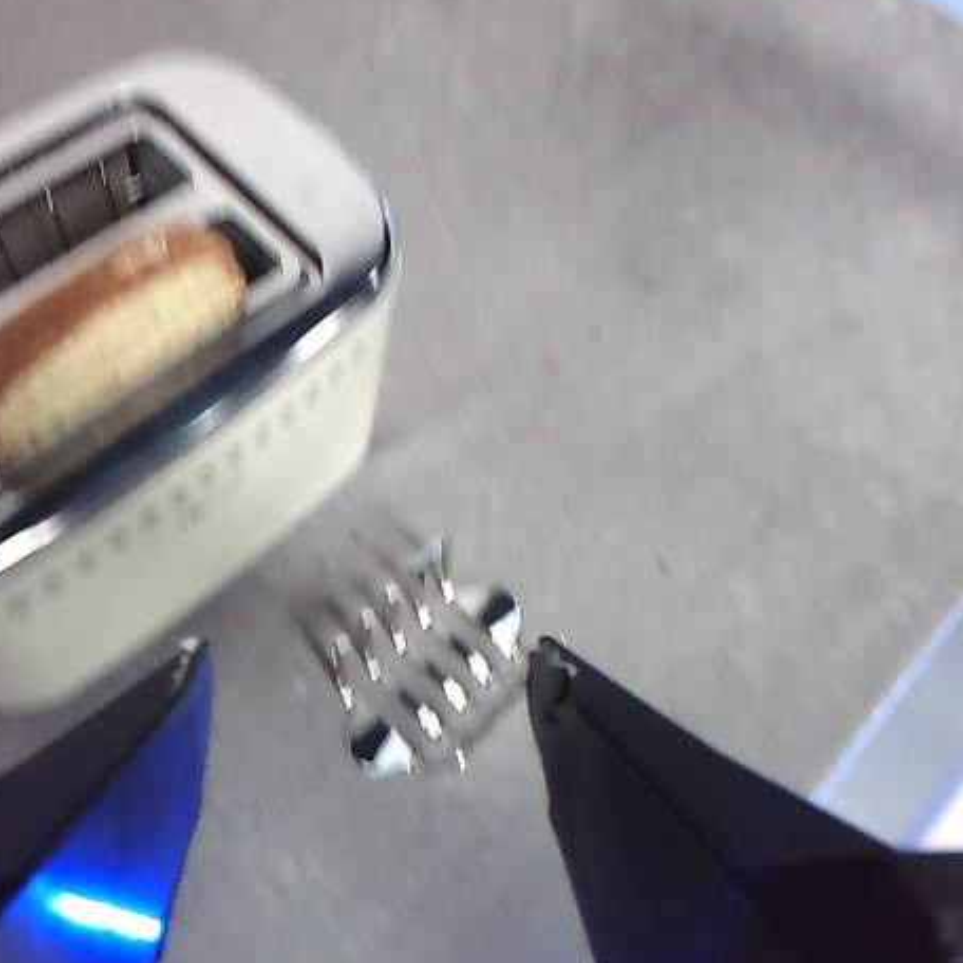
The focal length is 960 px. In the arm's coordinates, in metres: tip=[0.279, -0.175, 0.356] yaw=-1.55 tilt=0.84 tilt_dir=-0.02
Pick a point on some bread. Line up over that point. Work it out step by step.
Bread: at (98, 343)
Going straight down, the gripper lands at: (344, 885)
Offset right in the picture ≈ -0.082 m
Offset up in the picture ≈ 0.145 m
Picture right, in the arm's axes = (cos(yaw), sin(yaw)) = (cos(-1.55), sin(-1.55)) = (0.021, -1.000)
Picture up, in the arm's axes = (-sin(yaw), cos(yaw)) = (1.000, 0.021)
Move = offset right * picture right + offset up * picture up = -0.082 * (0.021, -1.000) + 0.145 * (1.000, 0.021) = (0.143, 0.085) m
New position = tip + move = (0.279, -0.175) + (0.143, 0.085) = (0.422, -0.090) m
Length of the move = sqrt(0.143^2 + 0.085^2) = 0.166 m
Lined up already (within 0.02 m)? 0.166 >= 0.02, so no
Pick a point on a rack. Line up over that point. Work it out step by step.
Rack: at (417, 649)
Going straight down, the gripper lands at: (344, 885)
Offset right in the picture ≈ 0.036 m
Offset up in the picture ≈ 0.111 m
Picture right, in the arm's axes = (cos(yaw), sin(yaw)) = (cos(-1.55), sin(-1.55)) = (0.021, -1.000)
Picture up, in the arm's axes = (-sin(yaw), cos(yaw)) = (1.000, 0.021)
Move = offset right * picture right + offset up * picture up = 0.036 * (0.021, -1.000) + 0.111 * (1.000, 0.021) = (0.112, -0.034) m
New position = tip + move = (0.279, -0.175) + (0.112, -0.034) = (0.391, -0.209) m
Length of the move = sqrt(0.112^2 + (-0.034)^2) = 0.117 m
Lined up already (within 0.02 m)? 0.117 >= 0.02, so no
